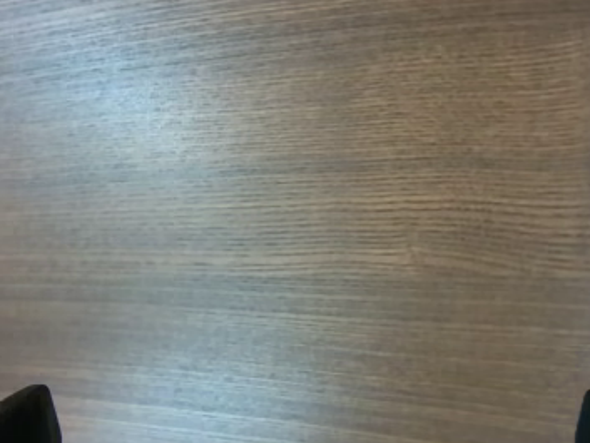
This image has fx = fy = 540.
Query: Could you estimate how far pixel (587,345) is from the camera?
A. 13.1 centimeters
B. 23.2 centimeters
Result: B
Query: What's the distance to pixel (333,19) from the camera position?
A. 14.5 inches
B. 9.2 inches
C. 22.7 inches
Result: B
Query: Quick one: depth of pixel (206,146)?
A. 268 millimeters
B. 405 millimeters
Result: A
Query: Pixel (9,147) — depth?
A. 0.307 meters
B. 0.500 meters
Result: A
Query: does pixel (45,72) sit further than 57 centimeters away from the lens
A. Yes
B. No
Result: B
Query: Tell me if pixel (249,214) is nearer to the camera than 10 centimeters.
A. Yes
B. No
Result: B
